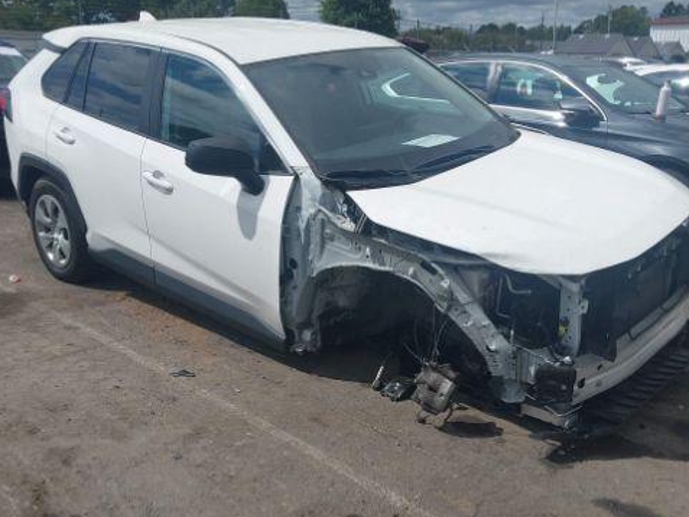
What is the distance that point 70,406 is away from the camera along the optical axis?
417 centimetres

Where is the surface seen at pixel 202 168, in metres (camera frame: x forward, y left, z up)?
(3.96, 0.71, 0.45)

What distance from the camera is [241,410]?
13.5ft

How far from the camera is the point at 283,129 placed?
4068mm

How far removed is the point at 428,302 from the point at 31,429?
2.07 meters

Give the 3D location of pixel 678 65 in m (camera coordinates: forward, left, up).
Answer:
(9.90, -4.25, 2.45)

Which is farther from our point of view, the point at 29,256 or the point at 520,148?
the point at 29,256

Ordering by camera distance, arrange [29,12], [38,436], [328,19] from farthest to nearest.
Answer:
[29,12], [328,19], [38,436]

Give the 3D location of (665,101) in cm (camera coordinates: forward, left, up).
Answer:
(707, -291, 142)

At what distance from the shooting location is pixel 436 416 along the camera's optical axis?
3.98 meters

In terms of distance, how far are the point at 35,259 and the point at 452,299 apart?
179 inches

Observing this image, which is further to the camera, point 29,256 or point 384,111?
point 29,256

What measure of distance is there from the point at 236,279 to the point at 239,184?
520 mm

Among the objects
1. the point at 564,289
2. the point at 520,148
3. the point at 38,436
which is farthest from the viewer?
the point at 520,148

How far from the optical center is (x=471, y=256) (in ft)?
10.9

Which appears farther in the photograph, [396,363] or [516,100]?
[516,100]

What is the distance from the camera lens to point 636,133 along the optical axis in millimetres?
6902

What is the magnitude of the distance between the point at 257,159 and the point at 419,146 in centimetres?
88

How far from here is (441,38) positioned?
3493 cm

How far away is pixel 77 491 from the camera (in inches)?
135

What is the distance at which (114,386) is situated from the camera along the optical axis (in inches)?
174

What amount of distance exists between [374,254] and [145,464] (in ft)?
4.69

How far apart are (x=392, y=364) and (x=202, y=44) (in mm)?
2178
